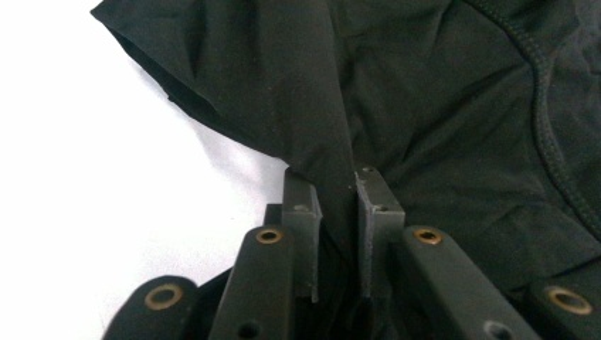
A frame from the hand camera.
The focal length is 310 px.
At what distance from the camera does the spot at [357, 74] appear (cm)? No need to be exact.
11 centimeters.
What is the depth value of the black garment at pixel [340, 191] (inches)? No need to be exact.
4 inches.
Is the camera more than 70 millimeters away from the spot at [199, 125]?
Yes.
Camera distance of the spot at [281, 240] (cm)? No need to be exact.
7 centimeters.
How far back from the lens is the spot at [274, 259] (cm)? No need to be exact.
6 centimeters.
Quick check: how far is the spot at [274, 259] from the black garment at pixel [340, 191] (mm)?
34 millimeters.
